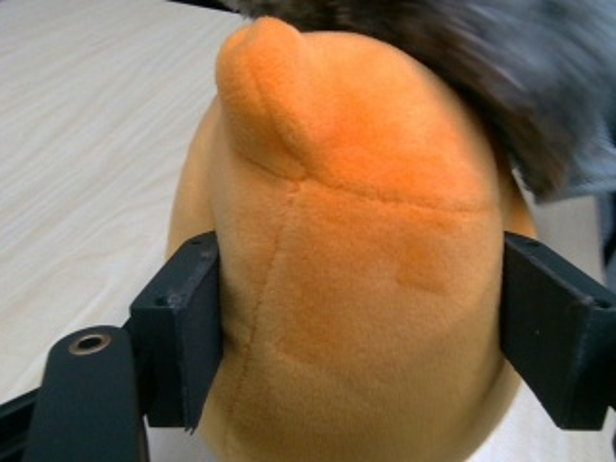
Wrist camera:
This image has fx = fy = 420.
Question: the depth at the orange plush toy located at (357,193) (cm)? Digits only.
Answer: 7.3

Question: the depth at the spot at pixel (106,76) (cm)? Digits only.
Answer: 35.2

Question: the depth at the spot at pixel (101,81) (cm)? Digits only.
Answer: 34.5

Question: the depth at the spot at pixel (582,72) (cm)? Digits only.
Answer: 9.4

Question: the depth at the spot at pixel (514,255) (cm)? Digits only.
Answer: 8.5

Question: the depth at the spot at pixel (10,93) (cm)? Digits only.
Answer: 33.1

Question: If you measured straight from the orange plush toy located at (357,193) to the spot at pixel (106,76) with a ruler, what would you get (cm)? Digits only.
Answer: 35.1

